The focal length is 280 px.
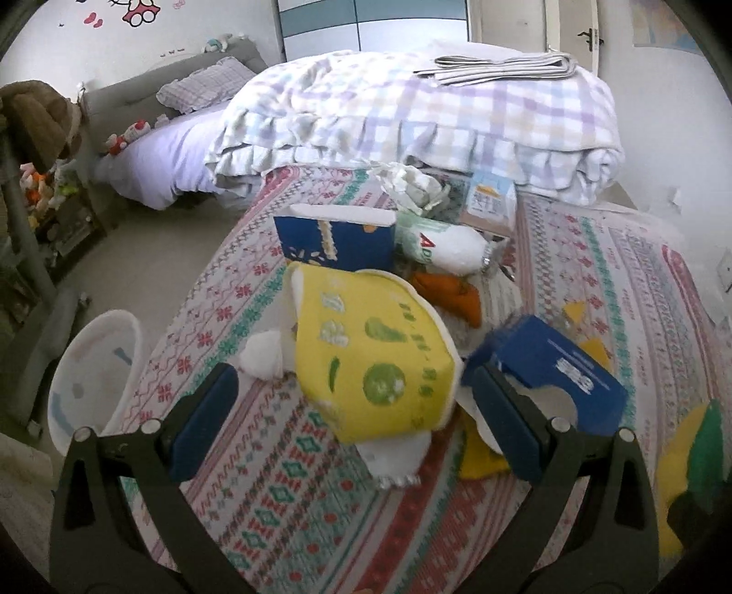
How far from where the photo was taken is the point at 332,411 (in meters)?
0.095

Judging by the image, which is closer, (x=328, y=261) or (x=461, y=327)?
(x=461, y=327)

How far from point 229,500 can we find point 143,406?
0.102m

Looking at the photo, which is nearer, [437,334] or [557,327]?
[437,334]

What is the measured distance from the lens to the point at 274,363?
0.166m

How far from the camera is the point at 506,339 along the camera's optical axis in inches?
5.47

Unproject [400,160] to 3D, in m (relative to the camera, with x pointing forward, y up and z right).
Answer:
(0.304, 0.149, 0.053)

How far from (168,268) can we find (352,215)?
0.854 metres

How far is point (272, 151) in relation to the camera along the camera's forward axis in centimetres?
40.1

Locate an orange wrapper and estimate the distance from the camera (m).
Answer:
(451, 293), 0.180 m

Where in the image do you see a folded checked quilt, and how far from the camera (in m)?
(411, 119), 0.284 m

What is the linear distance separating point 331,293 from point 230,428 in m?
0.114

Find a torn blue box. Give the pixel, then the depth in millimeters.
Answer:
(549, 370), 118 millimeters

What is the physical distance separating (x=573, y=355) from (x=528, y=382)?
0.040 m

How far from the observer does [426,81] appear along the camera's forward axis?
27.3cm

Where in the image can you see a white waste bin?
[91,374]

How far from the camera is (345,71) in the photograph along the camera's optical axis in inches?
14.54

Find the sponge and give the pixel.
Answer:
(704, 447)

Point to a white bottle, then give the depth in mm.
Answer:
[439, 242], 190 mm

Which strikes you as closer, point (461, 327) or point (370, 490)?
point (370, 490)

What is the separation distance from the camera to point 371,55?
0.369 m

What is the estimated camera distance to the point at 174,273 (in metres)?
0.764

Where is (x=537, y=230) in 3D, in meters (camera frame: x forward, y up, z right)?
(0.257, 0.062, 0.200)
